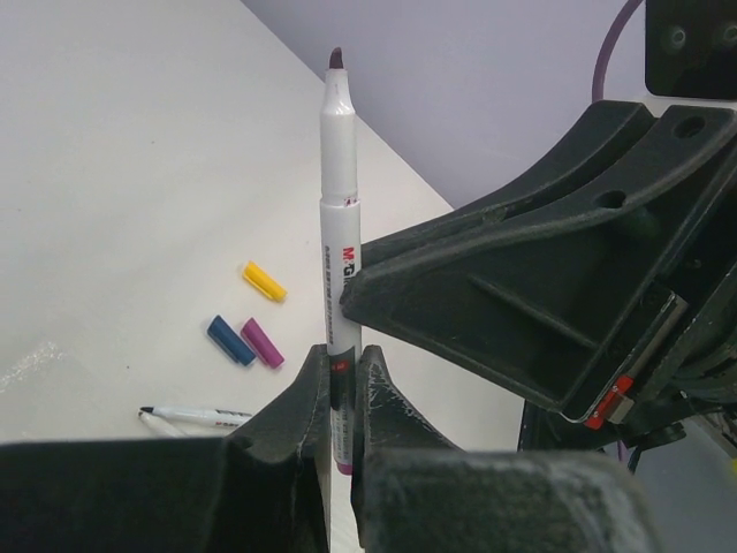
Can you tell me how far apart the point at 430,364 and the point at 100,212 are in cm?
31.4

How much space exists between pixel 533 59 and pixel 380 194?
0.893ft

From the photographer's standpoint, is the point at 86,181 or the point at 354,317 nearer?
the point at 354,317

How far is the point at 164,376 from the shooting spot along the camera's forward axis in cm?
28.5

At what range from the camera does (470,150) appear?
67.3 cm

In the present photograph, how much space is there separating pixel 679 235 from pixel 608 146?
0.120ft

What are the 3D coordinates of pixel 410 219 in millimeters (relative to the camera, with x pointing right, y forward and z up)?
(47, 587, 80)

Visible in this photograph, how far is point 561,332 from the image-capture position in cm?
13.4

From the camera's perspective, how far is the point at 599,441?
0.450 meters

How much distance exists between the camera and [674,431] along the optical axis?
0.368 meters

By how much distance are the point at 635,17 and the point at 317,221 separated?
456 millimetres

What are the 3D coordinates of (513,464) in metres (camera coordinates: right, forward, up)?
(0.010, 0.033, -0.014)

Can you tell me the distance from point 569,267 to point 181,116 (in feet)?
1.369

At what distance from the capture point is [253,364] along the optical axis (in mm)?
329

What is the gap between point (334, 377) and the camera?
12.4 cm

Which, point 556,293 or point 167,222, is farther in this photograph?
point 167,222

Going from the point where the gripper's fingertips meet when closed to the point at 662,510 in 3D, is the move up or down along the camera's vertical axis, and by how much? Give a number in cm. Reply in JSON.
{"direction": "down", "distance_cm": 25.7}

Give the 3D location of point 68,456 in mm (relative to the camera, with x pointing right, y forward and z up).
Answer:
(-23, 33, -13)

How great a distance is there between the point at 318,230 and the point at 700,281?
0.366 metres

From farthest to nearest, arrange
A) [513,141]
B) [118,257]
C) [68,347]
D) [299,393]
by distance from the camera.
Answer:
[513,141], [118,257], [68,347], [299,393]

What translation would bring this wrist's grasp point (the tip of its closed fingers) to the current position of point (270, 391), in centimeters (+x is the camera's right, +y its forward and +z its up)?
(-6.8, 17.7, -5.6)

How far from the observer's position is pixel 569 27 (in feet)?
1.825

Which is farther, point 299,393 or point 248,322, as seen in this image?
point 248,322

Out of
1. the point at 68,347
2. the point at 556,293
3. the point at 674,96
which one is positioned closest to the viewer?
the point at 556,293

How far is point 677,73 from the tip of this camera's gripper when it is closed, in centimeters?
15.7

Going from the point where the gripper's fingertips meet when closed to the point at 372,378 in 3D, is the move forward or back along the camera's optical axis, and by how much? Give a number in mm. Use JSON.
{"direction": "back", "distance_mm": 31}

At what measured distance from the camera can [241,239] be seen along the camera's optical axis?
39.0 cm
